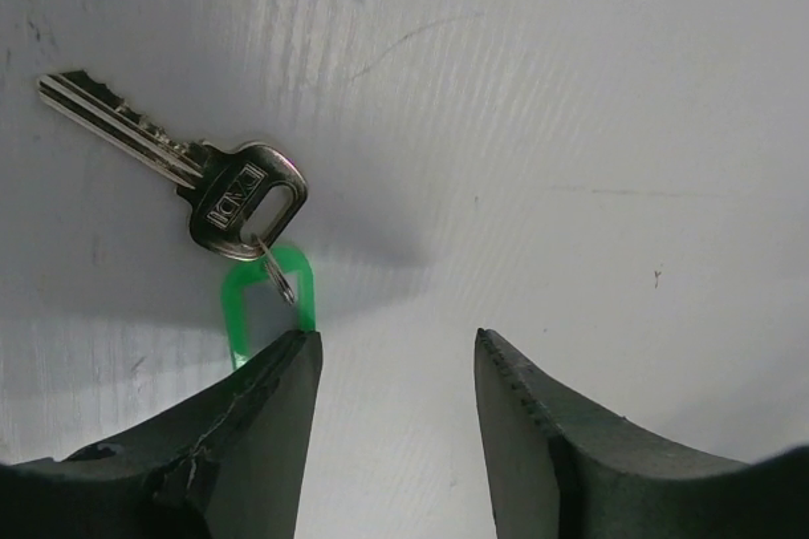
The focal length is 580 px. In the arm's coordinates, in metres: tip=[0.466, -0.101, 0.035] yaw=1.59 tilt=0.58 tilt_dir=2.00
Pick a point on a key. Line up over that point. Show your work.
Key: at (223, 181)
Spot straight below the gripper: (364, 306)
Error right in the picture ≈ -0.031 m
Error up in the picture ≈ 0.048 m
Picture right, in the arm's axes = (cos(yaw), sin(yaw)) = (cos(1.59), sin(1.59)) = (-0.019, 1.000)
Picture up, in the arm's axes = (-sin(yaw), cos(yaw)) = (-1.000, -0.019)
Move = error right · picture right + error up · picture up = -0.031 · (-0.019, 1.000) + 0.048 · (-1.000, -0.019) = (-0.047, -0.032) m
New position = tip + move = (0.466, -0.101) + (-0.047, -0.032) = (0.419, -0.133) m
Length of the move = √((-0.047)² + (-0.032)²) = 0.057 m
Already lined up (within 0.02 m)? 0.057 ≥ 0.02, so no
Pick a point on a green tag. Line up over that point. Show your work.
Green tag: at (247, 274)
Spot straight below the gripper: (364, 306)
Error right in the picture ≈ -0.030 m
Error up in the picture ≈ 0.023 m
Picture right, in the arm's axes = (cos(yaw), sin(yaw)) = (cos(1.59), sin(1.59)) = (-0.019, 1.000)
Picture up, in the arm's axes = (-sin(yaw), cos(yaw)) = (-1.000, -0.019)
Move = error right · picture right + error up · picture up = -0.030 · (-0.019, 1.000) + 0.023 · (-1.000, -0.019) = (-0.022, -0.030) m
New position = tip + move = (0.466, -0.101) + (-0.022, -0.030) = (0.444, -0.131) m
Length of the move = √((-0.022)² + (-0.030)²) = 0.037 m
Already lined up (within 0.02 m)? 0.037 ≥ 0.02, so no
